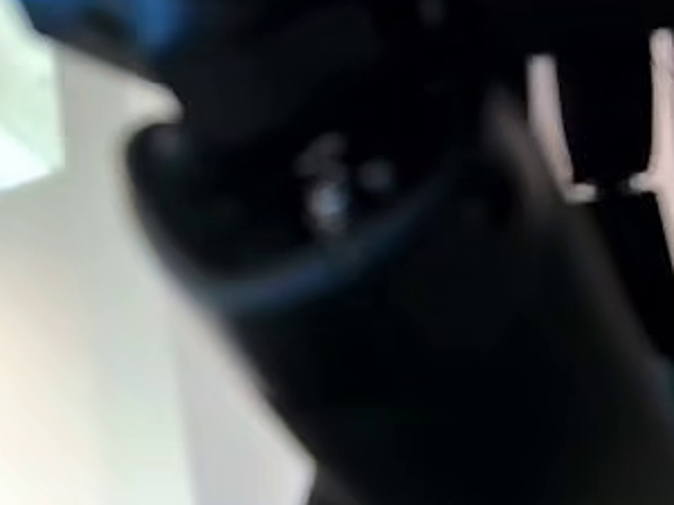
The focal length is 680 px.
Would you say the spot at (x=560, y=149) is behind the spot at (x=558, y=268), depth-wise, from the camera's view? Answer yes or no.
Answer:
Yes.
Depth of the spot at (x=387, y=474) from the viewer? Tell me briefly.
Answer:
It's roughly 71 mm from the lens.
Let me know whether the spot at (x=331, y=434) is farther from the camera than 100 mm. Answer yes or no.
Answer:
No.
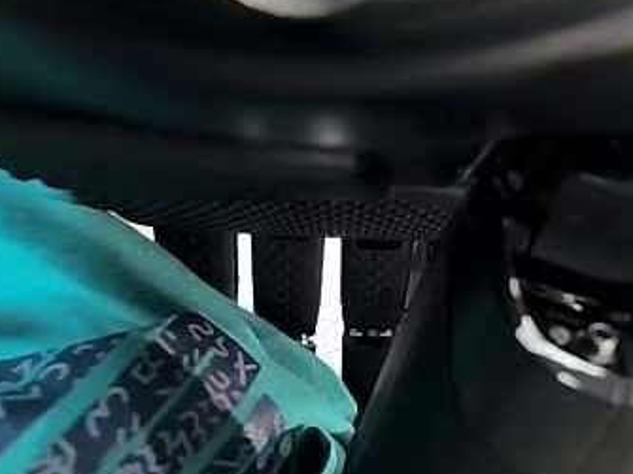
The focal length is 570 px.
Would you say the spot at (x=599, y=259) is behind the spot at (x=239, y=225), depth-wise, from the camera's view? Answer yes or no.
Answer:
No.
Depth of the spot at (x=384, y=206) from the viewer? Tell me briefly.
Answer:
It's roughly 78 mm from the lens.
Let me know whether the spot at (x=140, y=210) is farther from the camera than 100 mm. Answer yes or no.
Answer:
No.
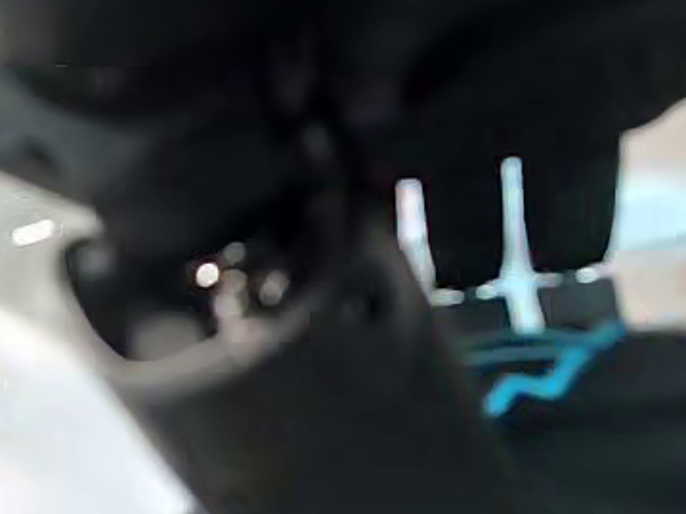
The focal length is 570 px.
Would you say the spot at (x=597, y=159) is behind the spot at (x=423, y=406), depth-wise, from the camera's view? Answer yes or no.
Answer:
Yes.
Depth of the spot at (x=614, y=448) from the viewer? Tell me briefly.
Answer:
It's roughly 127 mm from the lens.
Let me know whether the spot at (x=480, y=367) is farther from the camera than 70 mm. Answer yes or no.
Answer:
Yes.
